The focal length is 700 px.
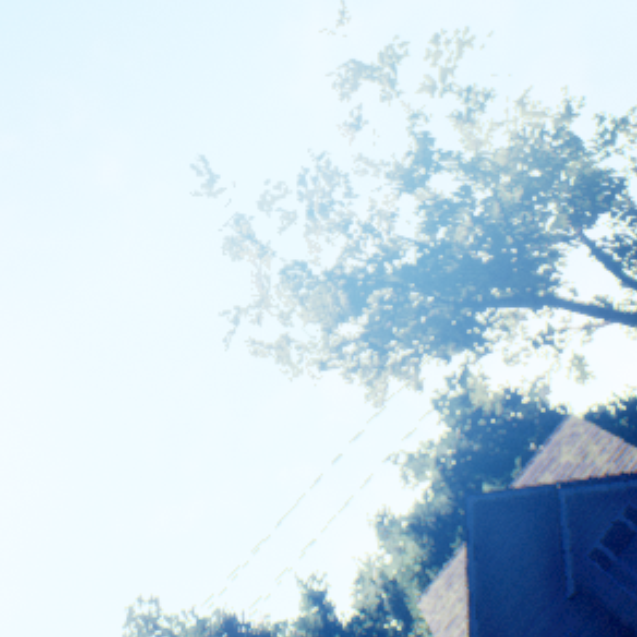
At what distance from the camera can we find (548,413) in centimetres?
7442

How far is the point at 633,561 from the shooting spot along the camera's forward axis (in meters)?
37.4

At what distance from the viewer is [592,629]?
28248mm

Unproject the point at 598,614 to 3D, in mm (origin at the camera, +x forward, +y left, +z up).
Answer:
(28292, -9345, -9917)

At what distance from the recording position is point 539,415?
73.4 metres

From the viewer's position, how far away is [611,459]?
30.9m

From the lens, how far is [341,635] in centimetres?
6106

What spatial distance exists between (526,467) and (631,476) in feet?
26.4

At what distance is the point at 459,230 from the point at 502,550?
1335cm

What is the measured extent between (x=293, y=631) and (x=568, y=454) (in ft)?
114

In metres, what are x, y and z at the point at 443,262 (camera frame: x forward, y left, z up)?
(19.57, -3.19, 1.67)

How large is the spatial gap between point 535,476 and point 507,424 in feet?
136

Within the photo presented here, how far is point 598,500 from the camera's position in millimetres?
28111

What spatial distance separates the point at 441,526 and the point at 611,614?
39.8 meters

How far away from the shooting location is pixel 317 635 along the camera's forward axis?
60812 mm

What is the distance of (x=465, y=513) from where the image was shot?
3028 centimetres

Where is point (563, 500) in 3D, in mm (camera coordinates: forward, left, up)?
(28030, -8357, -6129)
